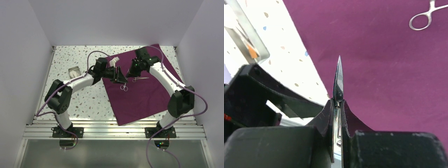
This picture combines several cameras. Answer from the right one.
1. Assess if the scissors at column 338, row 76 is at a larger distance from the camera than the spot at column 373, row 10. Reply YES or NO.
NO
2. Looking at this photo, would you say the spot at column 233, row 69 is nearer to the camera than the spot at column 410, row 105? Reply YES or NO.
NO
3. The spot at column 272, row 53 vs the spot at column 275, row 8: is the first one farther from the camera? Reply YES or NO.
YES
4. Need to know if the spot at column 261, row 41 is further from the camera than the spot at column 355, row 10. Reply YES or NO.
YES
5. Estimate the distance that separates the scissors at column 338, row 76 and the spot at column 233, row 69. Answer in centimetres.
Roughly 62 centimetres
